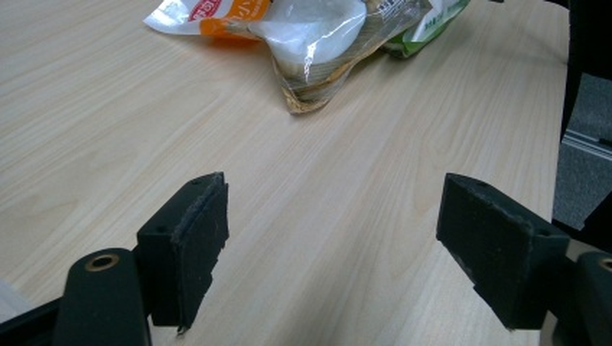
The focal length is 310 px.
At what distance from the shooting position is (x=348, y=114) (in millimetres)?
228

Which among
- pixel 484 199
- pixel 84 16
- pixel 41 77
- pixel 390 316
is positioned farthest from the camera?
pixel 84 16

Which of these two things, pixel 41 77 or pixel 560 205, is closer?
pixel 41 77

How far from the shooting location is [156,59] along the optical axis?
0.258 metres

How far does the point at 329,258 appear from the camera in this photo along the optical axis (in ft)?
0.532

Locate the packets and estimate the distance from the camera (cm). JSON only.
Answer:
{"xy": [318, 36], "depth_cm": 21.9}

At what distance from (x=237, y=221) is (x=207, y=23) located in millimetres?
182

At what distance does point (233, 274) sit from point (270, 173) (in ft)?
0.211

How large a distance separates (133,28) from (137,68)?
6.5 cm

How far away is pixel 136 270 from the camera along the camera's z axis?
0.063 m

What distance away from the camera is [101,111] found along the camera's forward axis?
21.9 centimetres

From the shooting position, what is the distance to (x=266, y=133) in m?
0.213

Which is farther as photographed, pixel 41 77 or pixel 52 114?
pixel 41 77

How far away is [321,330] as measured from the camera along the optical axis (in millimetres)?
141

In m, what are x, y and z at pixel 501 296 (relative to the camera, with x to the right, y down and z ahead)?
(0.047, 0.029, 0.074)

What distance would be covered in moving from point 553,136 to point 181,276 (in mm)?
263

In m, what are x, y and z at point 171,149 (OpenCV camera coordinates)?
(-0.087, -0.016, 0.202)

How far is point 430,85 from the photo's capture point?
0.253 m
